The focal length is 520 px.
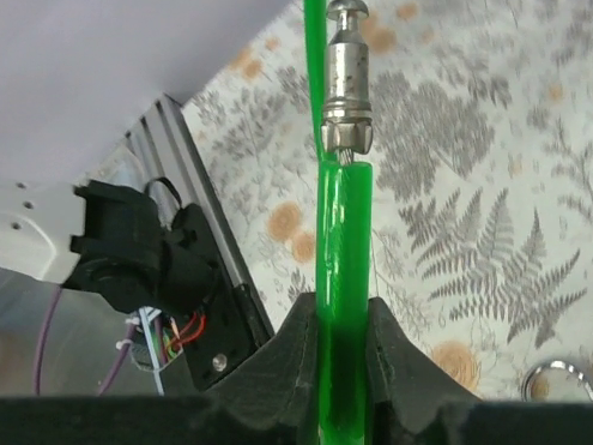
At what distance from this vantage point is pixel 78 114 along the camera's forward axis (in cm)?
69.5

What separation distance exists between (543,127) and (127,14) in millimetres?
486

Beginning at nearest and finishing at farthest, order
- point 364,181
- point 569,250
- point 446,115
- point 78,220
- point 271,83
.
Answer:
point 364,181
point 569,250
point 78,220
point 446,115
point 271,83

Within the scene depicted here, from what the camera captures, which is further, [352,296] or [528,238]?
[528,238]

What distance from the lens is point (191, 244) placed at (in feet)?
1.803

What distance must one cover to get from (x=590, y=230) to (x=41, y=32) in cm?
59.6

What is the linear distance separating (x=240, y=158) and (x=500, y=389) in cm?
36.1

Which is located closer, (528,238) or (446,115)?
(528,238)

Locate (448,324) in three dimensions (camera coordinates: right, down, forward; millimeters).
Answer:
(111, 74, 365)

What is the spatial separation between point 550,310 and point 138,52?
56.2cm

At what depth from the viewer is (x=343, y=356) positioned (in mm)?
118

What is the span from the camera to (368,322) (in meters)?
0.119

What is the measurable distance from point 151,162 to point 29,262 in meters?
0.297

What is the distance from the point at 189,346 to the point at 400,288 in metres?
0.216

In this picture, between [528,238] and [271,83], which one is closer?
[528,238]

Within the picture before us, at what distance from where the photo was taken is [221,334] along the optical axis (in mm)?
478

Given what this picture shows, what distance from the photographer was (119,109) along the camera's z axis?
27.92 inches

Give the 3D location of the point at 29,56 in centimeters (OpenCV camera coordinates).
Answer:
(-30.1, -18.7, 62.6)

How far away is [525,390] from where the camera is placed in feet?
1.032

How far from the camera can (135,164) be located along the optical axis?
68.6 centimetres

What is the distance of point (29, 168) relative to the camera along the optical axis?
0.723 metres

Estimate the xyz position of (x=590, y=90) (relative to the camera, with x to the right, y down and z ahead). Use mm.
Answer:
(219, -99, 370)

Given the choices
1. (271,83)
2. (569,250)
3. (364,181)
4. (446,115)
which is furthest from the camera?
(271,83)
